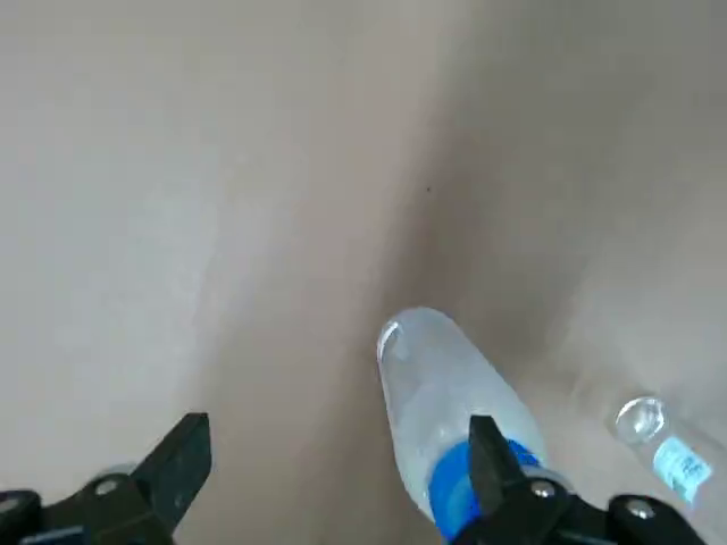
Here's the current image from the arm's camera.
Tell the distance of the fingers tips to the blue-capped bottle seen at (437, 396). [centimeters] Number only. 9.6
